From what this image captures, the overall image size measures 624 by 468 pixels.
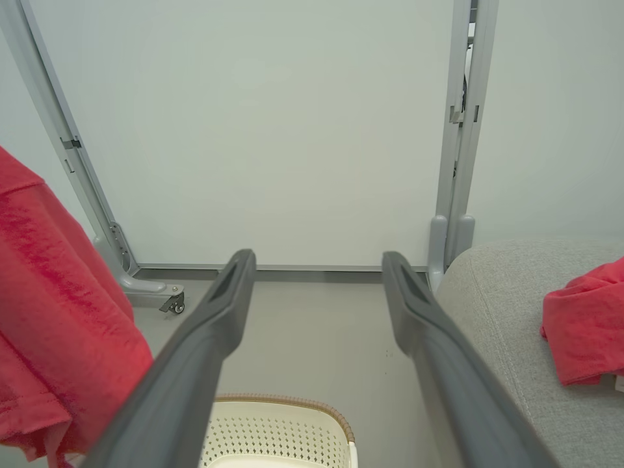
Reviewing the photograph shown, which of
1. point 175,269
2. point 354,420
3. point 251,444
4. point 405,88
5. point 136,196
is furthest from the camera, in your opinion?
point 175,269

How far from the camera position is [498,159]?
0.72m

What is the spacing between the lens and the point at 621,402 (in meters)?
0.25

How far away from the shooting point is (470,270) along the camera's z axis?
0.48 meters

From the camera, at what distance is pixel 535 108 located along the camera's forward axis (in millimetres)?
665

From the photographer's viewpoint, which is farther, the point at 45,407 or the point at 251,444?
the point at 251,444

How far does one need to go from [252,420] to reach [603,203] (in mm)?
885

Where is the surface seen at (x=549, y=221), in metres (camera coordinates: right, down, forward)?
(0.574, -0.029, 0.773)

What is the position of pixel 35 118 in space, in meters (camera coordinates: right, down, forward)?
(-0.634, -0.265, 0.698)

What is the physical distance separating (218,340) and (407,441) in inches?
24.91

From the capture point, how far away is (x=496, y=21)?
607mm

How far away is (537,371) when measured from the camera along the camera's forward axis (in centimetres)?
30.4

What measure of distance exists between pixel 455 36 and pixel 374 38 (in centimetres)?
16.0

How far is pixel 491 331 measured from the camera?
0.37m

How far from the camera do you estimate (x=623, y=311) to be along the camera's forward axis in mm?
240

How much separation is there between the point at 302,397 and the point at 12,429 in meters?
0.59

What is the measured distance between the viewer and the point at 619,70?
607mm

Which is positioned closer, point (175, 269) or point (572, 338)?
point (572, 338)

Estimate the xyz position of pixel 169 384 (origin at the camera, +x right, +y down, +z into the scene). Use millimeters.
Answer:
(-29, 30, 63)

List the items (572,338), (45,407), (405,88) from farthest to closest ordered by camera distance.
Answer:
(405,88)
(572,338)
(45,407)

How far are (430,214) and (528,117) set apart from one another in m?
0.29

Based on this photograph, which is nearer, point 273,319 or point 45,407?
point 45,407

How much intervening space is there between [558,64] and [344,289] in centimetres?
71.8
